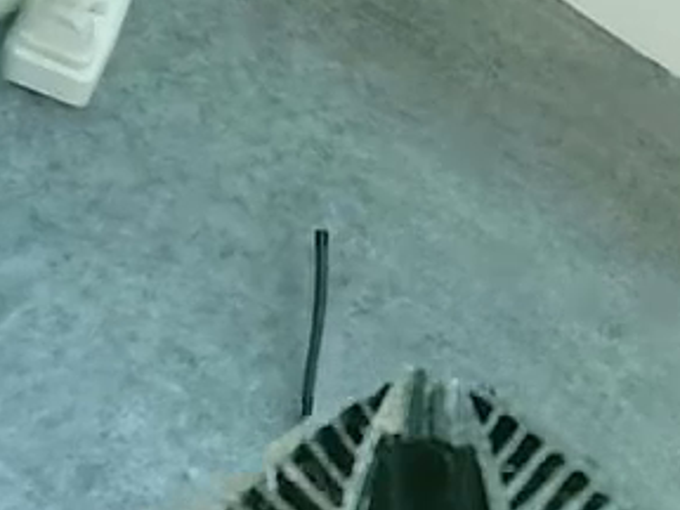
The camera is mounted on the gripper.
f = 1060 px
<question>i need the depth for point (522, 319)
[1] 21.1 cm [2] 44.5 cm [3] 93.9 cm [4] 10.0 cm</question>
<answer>2</answer>
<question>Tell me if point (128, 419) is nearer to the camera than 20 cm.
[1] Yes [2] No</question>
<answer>2</answer>
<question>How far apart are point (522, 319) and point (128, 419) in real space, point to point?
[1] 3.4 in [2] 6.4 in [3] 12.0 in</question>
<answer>2</answer>
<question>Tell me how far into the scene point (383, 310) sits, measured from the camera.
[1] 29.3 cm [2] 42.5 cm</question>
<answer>2</answer>
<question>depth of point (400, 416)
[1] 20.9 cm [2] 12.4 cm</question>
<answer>2</answer>
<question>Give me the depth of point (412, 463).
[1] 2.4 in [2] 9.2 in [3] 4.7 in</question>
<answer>3</answer>
